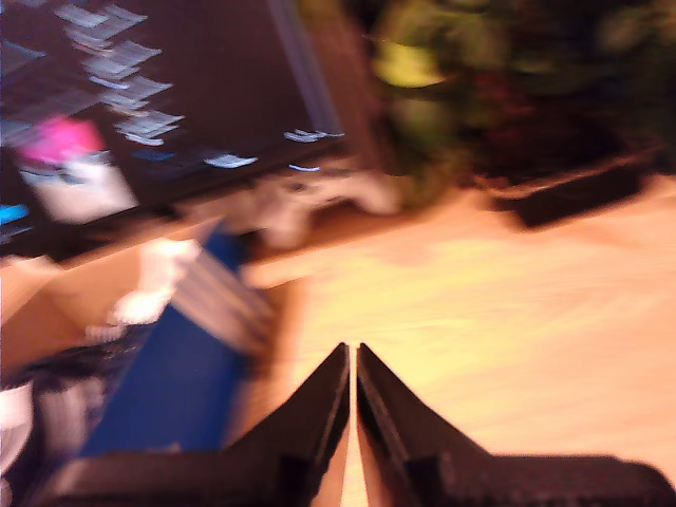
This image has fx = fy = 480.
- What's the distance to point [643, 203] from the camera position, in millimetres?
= 406
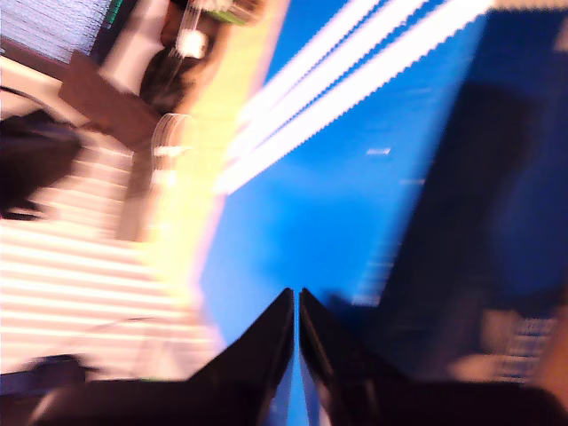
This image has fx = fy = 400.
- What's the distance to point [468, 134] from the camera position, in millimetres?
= 140
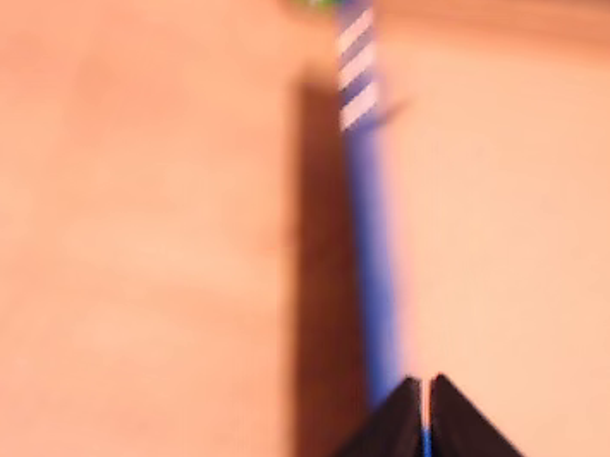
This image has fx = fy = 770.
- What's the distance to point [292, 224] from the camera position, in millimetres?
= 320
